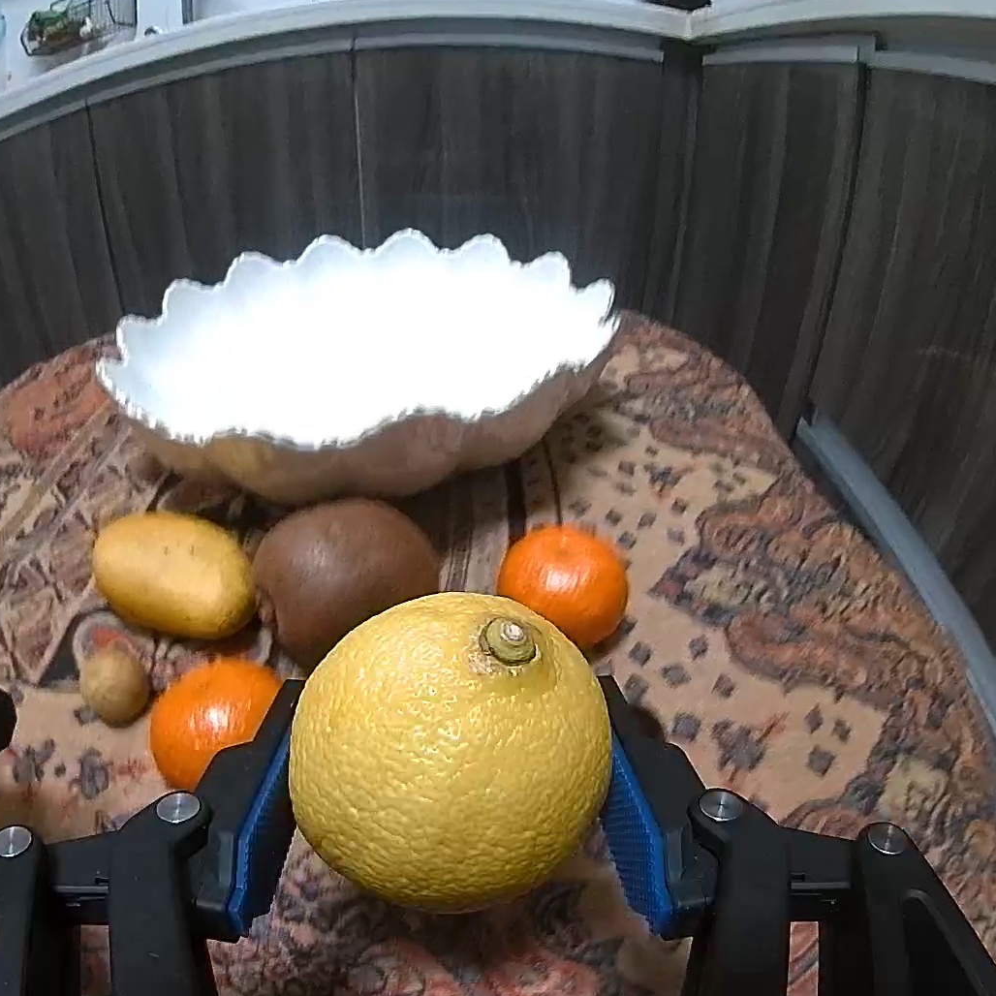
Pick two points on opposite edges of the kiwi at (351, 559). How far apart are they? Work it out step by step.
True size ≈ 5.9 cm
Endpoints: (262, 614), (413, 522)
Size in pixels = sqrt((413 - 262)^2 + (614 - 522)^2) = 177 px
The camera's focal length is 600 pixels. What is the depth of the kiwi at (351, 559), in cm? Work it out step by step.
Distance = focal length * true size / size in pixels = 600 * 5.9 / 177 = 20.0 cm
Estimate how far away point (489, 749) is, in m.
0.070
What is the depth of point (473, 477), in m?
0.290
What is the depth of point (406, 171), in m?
0.676
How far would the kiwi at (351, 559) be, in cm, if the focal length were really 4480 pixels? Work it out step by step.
Distance = focal length * true size / size in pixels = 4480 * 5.9 / 177 = 149.3 cm
